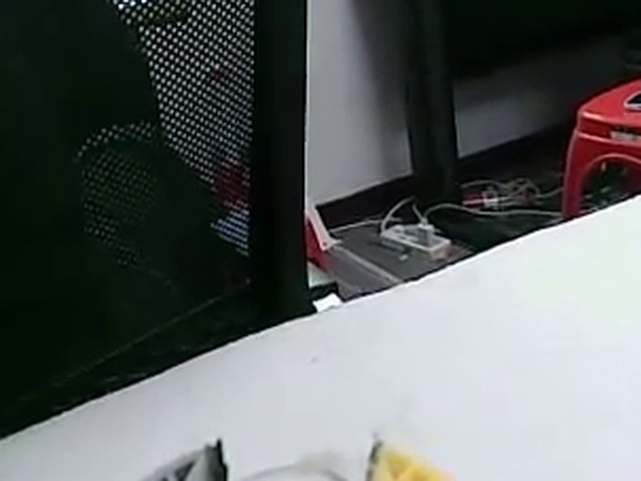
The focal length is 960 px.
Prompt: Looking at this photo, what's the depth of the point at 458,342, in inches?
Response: 13.6 inches.

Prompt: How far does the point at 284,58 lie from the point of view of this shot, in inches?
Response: 18.7 inches.

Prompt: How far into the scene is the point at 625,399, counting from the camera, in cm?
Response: 31.4 centimeters.

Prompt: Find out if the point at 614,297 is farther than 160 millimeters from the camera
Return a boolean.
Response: True

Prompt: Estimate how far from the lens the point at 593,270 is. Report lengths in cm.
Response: 37.9 centimeters.

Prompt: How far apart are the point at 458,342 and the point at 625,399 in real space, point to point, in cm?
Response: 6.1 centimeters.

